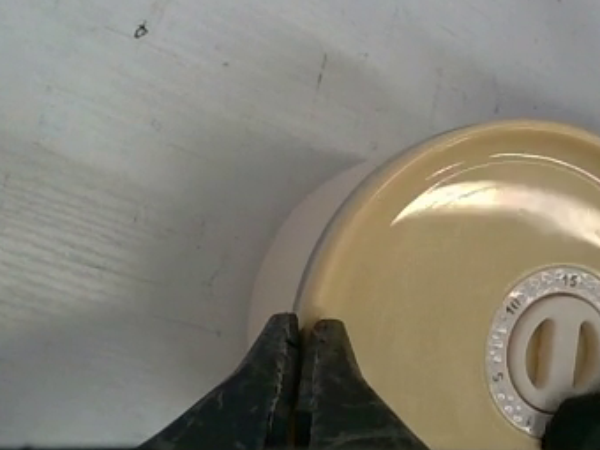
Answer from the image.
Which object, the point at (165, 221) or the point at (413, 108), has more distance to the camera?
That would be the point at (413, 108).

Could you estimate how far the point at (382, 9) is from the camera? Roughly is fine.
The camera is 24 cm from the point at (382, 9).

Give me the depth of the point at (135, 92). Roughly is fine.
I'd estimate 20 cm.

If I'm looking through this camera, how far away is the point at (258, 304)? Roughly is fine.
About 21 cm from the camera.

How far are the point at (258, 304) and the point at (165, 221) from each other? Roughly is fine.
~4 cm

